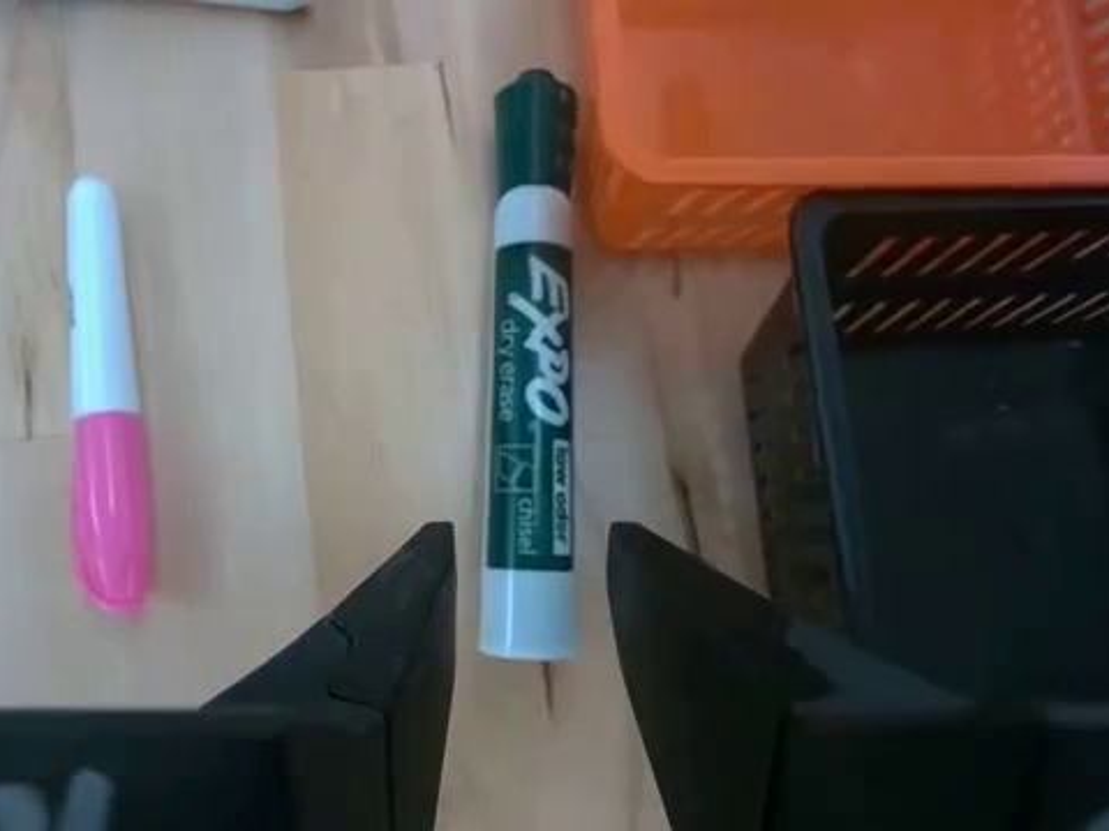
Is the black bin @ (973, 349) on the right-hand or left-hand side of the green marker @ (527, 624) in this picture? -> Right.
To reach the pink marker @ (112, 448), which way would the black bin @ (973, 349) need to slide across the image, right or left? -> Left.
If the robot picked up the orange basket @ (768, 100), which way would it have to carry it in the image to reach the pink marker @ (112, 448), down or up? -> Down.
Which side of the image would the orange basket @ (768, 100) move toward on its way to the black bin @ (973, 349), the left or the right? -> Right.
Considering only the image's vertical axis, to reach the black bin @ (973, 349), which way does the green marker @ (527, 624) need to move? -> Up.
Is the green marker @ (527, 624) too wide to fit between the fingers when they open to 1.4 inches? True or false? -> False.
